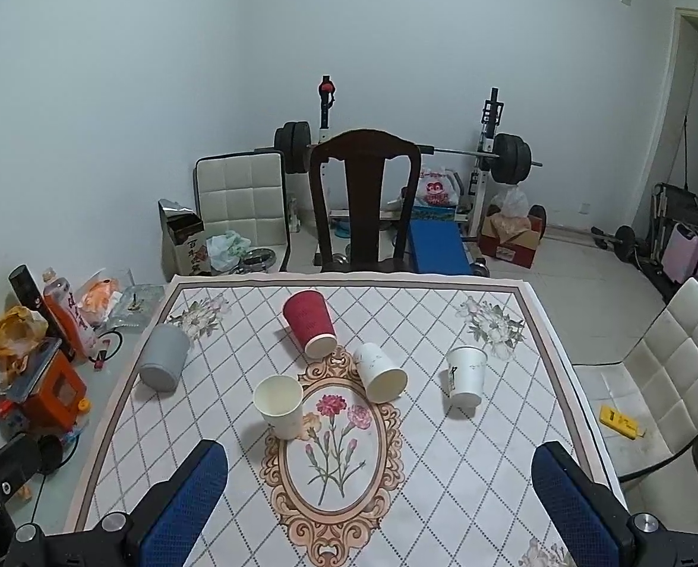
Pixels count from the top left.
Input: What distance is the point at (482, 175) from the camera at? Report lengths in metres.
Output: 2.174 m
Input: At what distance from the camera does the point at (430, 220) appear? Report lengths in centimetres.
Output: 214.5 cm
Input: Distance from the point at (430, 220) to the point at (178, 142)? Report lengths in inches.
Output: 57.5 in
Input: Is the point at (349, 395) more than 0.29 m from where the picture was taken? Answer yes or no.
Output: yes
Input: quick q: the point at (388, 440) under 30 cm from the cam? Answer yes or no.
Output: no
